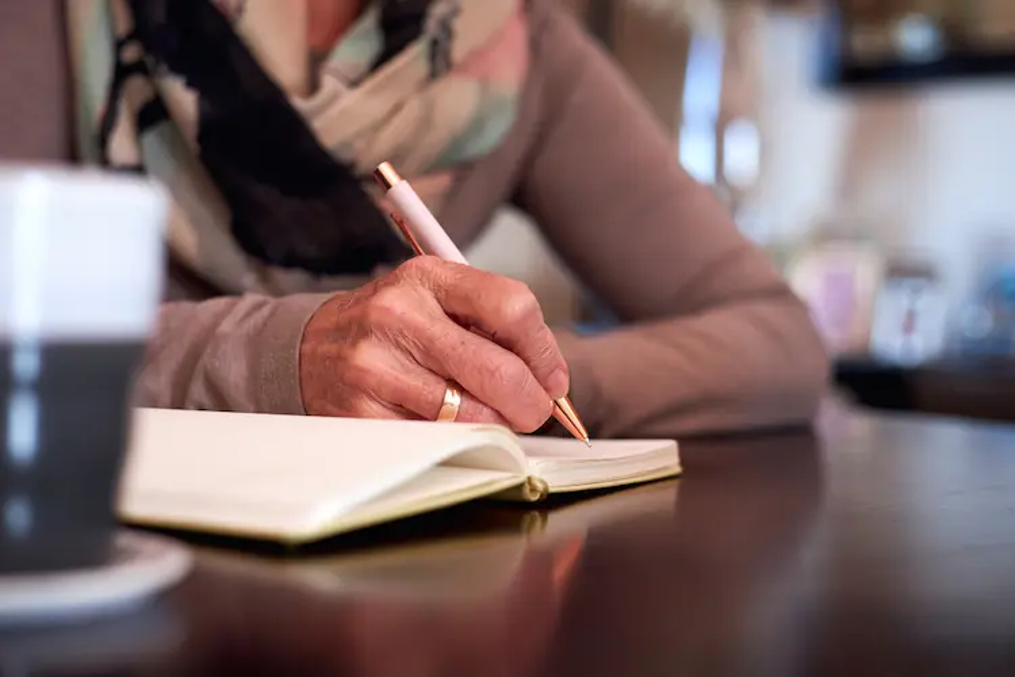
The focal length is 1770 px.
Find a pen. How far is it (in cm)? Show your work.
Location: (447, 249)
Opposite edges: (376, 168), (590, 444)
Size in the image = sqrt((590 - 376)**2 + (444 - 168)**2) = 349 px
Real size ~ 15.0 cm
Depth = focal length * real size / size in the image = 1770 * 15.0 / 349 = 76.1 cm
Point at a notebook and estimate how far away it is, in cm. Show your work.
Location: (348, 470)
Opposite edges: (121, 478), (677, 462)
Size in the image = sqrt((677 - 121)**2 + (478 - 462)**2) = 556 px
Real size ~ 18.3 cm
Depth = focal length * real size / size in the image = 1770 * 18.3 / 556 = 58.3 cm
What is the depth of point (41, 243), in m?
0.455
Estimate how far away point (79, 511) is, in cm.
46.9
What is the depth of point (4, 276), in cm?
45.4
